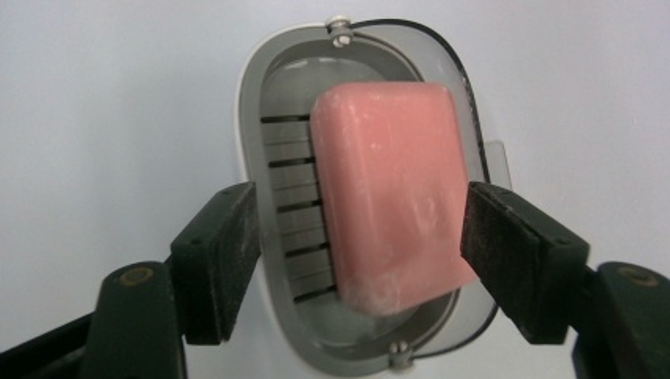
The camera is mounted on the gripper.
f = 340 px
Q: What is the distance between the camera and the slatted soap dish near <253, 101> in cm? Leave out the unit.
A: 11.6
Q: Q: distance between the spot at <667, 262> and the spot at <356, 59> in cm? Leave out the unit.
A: 18.8
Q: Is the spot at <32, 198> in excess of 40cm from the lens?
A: No.
